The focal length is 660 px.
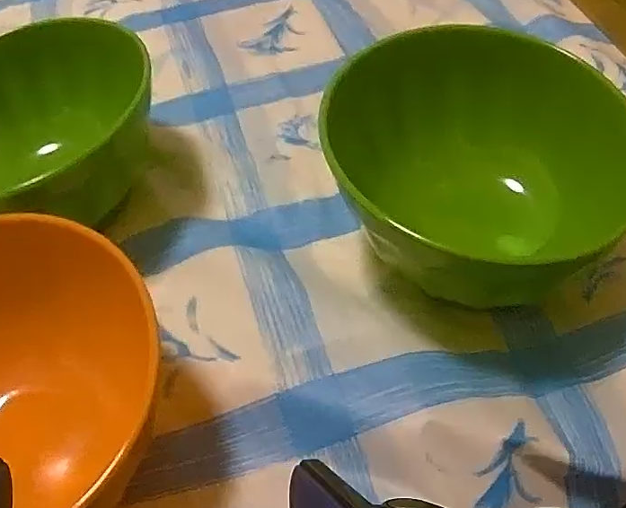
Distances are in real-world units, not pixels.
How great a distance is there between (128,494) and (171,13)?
1.230 ft

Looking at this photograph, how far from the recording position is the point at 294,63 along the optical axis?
44.1 centimetres

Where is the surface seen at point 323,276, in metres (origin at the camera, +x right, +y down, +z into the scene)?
(0.005, 0.011, 0.328)

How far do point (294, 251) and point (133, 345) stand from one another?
4.28 inches

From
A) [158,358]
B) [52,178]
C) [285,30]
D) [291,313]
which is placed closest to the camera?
[158,358]

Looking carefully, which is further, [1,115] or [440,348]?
[1,115]

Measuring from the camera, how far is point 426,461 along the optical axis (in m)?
0.260

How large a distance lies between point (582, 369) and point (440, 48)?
6.62 inches

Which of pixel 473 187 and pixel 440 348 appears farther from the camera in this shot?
pixel 473 187

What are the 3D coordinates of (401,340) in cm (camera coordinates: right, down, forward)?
(4.0, 3.7, 29.5)

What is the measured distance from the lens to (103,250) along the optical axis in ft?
0.825

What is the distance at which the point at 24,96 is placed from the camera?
0.376 metres

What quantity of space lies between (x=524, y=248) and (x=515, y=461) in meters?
0.113

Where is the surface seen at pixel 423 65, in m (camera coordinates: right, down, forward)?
(0.059, -0.095, 0.331)

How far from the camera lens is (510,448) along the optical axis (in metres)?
0.255

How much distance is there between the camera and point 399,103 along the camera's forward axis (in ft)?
1.092

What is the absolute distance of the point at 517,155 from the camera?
0.343m

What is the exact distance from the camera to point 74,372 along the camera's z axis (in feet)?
0.959

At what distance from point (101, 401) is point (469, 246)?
7.58 inches

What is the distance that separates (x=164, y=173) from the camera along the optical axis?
0.383m

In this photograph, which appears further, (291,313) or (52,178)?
(291,313)

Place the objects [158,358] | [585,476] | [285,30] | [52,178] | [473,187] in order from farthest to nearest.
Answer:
[285,30]
[473,187]
[52,178]
[585,476]
[158,358]
